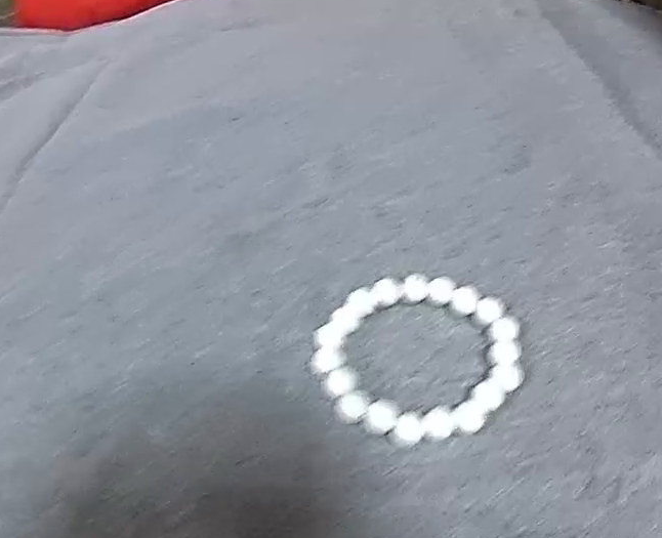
- Depth ordering question: the spot at (11, 41) in front of the spot at (216, 349) relative to the camera? Write 1 for yes and 0 for no.
- 0
- whats closer to the camera the spot at (205, 224) or the spot at (608, 438)
- the spot at (608, 438)
- depth of the spot at (400, 405)
(Unit: meters)
- ~0.189m
- Find the distance between the spot at (300, 218) and the spot at (400, 405). (Unit: meters)
- ~0.099m
- Find the difference in distance from the camera, the spot at (300, 218) versus the spot at (548, 347). (Unit: meters)
- ~0.060m
- Distance of the spot at (548, 347) relative to the spot at (205, 224) (meters)?
- ~0.146m
